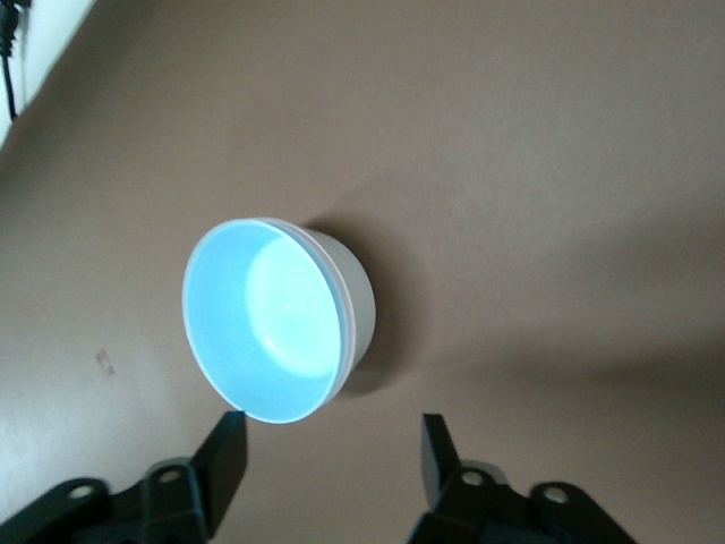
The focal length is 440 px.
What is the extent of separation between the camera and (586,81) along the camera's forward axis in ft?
0.659

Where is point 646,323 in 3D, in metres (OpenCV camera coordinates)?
(0.131, 0.023, 0.202)

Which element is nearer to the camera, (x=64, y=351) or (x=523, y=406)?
(x=523, y=406)

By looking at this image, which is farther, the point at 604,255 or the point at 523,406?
the point at 523,406

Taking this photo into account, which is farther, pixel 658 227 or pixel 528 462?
pixel 528 462

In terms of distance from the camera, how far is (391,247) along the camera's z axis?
0.266m

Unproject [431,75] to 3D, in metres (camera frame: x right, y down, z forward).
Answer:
(0.036, -0.108, 0.238)

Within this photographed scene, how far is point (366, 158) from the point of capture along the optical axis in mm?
266

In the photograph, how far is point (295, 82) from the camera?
0.934ft

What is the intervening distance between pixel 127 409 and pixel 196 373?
13.0 cm

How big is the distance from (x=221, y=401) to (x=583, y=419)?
0.276m

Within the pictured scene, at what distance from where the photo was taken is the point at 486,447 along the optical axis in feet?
0.827

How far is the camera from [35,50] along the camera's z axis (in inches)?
17.53

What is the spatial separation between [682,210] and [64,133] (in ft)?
1.698

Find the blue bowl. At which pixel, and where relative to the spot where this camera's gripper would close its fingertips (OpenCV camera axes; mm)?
(267, 330), offset (-59, -19, 150)

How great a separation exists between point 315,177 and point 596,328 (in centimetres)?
18.6

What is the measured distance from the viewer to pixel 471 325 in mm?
247

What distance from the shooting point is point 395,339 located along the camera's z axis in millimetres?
273

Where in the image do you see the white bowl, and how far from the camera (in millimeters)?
(363, 297), 253 millimeters
